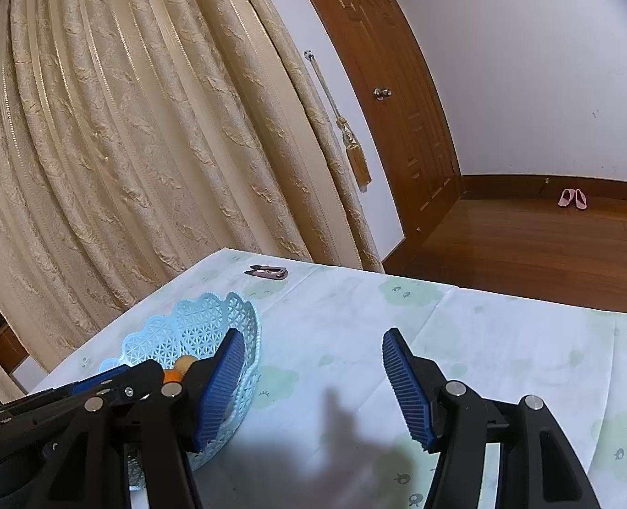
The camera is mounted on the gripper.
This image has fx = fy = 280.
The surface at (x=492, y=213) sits 1.73 m from the camera.
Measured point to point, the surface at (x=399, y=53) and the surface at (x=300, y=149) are 1.31 m apart.
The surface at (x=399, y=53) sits 1.46 m from the camera.
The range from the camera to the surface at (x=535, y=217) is 1.46 m.
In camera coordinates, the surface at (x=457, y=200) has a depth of 2.05 m.
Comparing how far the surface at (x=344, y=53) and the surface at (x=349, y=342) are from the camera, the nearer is the surface at (x=349, y=342).
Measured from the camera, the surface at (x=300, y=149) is 0.86 m away.
